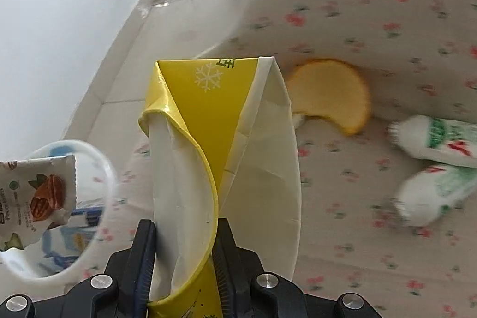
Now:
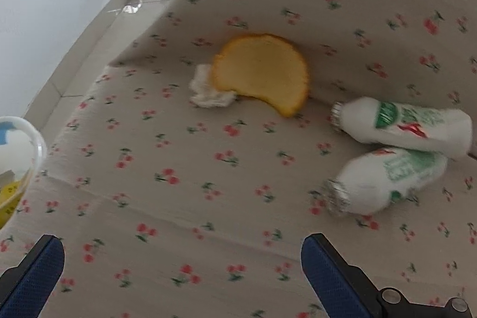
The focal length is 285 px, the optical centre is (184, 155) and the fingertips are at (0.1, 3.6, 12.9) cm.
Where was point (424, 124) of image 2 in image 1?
[469, 142]
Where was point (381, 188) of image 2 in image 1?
[434, 204]
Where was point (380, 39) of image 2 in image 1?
[433, 65]
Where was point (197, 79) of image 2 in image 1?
[266, 102]
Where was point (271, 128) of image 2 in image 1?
[336, 147]
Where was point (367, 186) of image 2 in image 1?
[423, 204]
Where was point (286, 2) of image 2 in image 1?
[348, 30]
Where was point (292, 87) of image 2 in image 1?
[354, 108]
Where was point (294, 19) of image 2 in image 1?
[357, 48]
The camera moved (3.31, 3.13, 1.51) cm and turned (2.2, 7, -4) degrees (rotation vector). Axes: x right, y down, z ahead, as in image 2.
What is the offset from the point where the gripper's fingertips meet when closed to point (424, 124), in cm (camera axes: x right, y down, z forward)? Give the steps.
Match in image 1: (469, 142)
Lens distortion: too large to triangulate
Depth by eye ≈ 14.2 cm
Right of the camera ≈ 16.4 cm
Down from the camera ≈ -2.1 cm
Offset = (right, down, depth) − fingertips = (16.4, -2.1, 14.2) − (0.1, 3.6, 12.9) = (16.3, -5.7, 1.3) cm
Is that point where the fingertips would close? no
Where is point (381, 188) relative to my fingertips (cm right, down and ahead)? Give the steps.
Match in image 1: (434, 204)
Lens distortion: too large to triangulate
Depth by eye ≈ 14.1 cm
Right of the camera ≈ 11.9 cm
Down from the camera ≈ 2.0 cm
Offset = (right, down, depth) − fingertips = (11.9, 2.0, 14.1) − (0.1, 3.6, 12.9) = (11.8, -1.6, 1.2) cm
Is that point where the fingertips would close? no
